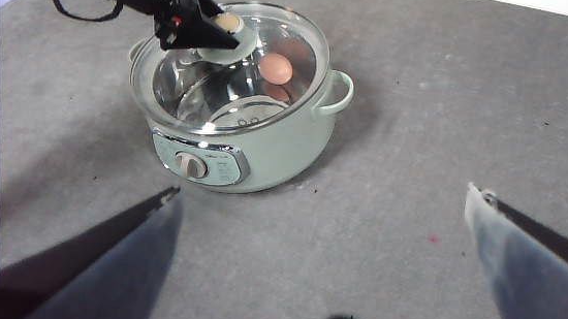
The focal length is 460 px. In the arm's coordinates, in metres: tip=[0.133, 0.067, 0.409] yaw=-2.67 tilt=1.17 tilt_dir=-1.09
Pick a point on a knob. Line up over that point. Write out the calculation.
Knob: at (192, 166)
Going straight down, the gripper lands: below the picture
Offset right in the picture ≈ -0.161 m
Offset up in the picture ≈ 0.256 m
Picture right, in the arm's axes = (cos(yaw), sin(yaw)) = (cos(-2.67), sin(-2.67)) = (-0.891, -0.454)
Picture up, in the arm's axes = (-sin(yaw), cos(yaw)) = (0.454, -0.891)
Move = offset right × picture right + offset up × picture up = -0.161 × (-0.891, -0.454) + 0.256 × (0.454, -0.891) = (0.260, -0.155) m
Goal = tip + move = (0.133, 0.067) + (0.260, -0.155) = (0.393, -0.088) m
Length of the move = √(0.260² + (-0.155)²) = 0.303 m
Lined up to begin with (within 0.02 m)? 0.303 ≥ 0.02, so no
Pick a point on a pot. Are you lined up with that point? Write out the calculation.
Pot: at (235, 131)
Going straight down, the gripper lands: below the picture
Offset right in the picture ≈ -0.106 m
Offset up in the picture ≈ 0.265 m
Picture right, in the arm's axes = (cos(yaw), sin(yaw)) = (cos(-2.67), sin(-2.67)) = (-0.891, -0.454)
Picture up, in the arm's axes = (-sin(yaw), cos(yaw)) = (0.454, -0.891)
Move = offset right × picture right + offset up × picture up = -0.106 × (-0.891, -0.454) + 0.265 × (0.454, -0.891) = (0.215, -0.188) m
Goal = tip + move = (0.133, 0.067) + (0.215, -0.188) = (0.348, -0.121) m
Length of the move = √(0.215² + (-0.188)²) = 0.286 m
Lined up (within 0.02 m)? 0.286 ≥ 0.02, so no
